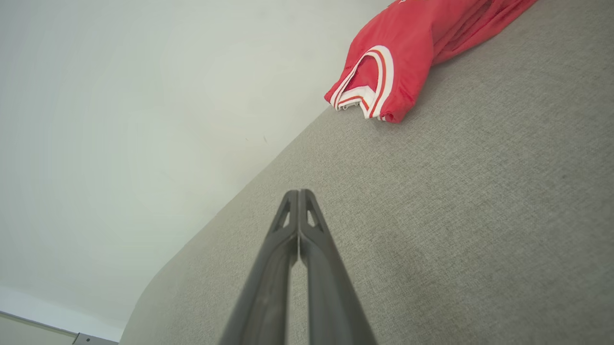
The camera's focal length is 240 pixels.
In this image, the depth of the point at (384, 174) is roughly 22.0 cm.
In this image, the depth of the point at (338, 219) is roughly 22.6 cm.
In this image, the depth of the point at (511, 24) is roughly 22.7 cm.
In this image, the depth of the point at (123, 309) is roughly 95.7 cm.
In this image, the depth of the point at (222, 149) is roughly 63.3 cm.
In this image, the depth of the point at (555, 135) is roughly 14.3 cm.
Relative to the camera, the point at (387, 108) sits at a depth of 22.4 cm.
